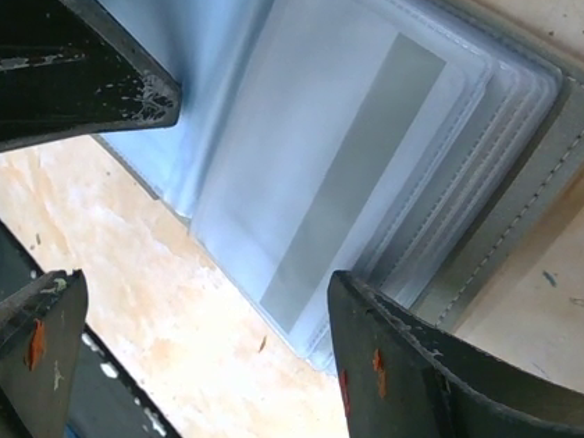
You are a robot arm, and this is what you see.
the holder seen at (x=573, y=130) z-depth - 124 mm
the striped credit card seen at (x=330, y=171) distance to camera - 147 mm
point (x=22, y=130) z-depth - 154 mm
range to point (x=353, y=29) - 135 mm
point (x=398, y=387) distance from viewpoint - 101 mm
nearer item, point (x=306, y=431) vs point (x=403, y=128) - point (x=403, y=128)
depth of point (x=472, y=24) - 129 mm
